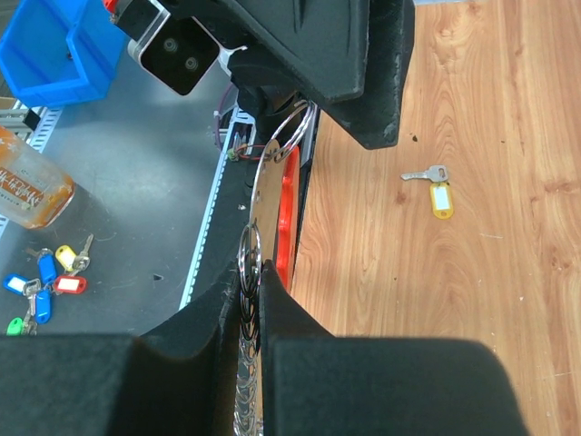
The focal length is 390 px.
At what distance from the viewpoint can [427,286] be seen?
428 mm

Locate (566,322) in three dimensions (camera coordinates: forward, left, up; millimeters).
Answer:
(389, -265, -100)

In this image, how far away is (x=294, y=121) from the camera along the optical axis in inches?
20.43

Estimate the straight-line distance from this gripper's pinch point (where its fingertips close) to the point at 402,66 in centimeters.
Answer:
9.9

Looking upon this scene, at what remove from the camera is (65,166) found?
61.3cm

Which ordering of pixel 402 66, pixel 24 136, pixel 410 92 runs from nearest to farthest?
1. pixel 402 66
2. pixel 410 92
3. pixel 24 136

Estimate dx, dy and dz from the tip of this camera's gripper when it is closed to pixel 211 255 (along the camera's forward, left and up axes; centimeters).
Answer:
(34.1, 8.5, -2.9)

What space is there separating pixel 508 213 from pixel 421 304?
0.144 meters

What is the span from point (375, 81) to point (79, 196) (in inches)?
21.76

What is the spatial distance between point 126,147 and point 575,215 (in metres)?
0.599

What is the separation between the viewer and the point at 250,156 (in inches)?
21.29

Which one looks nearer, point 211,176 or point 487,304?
point 487,304

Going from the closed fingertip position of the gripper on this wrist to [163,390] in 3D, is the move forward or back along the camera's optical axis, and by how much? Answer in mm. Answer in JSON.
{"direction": "back", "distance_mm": 106}

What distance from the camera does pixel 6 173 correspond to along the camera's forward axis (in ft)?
1.536

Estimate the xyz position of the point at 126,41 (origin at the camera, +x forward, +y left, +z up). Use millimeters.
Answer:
(728, 316, 340)

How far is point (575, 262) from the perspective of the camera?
41.1 centimetres

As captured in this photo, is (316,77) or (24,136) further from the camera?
(24,136)

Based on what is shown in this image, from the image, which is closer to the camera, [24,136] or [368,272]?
[368,272]

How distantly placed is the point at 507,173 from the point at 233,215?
33.3 cm

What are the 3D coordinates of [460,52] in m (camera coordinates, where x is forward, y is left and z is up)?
(0.559, -0.239, 0.233)

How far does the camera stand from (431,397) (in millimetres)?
31

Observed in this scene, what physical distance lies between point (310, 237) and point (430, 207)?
0.145m

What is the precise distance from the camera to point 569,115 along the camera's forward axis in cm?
48.4

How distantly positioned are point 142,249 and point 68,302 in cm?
11.9

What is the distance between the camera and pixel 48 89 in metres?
0.624

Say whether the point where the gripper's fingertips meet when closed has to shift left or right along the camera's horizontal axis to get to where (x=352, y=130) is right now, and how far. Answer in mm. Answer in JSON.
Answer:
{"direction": "right", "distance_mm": 39}

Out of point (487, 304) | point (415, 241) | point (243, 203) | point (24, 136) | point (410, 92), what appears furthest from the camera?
point (24, 136)
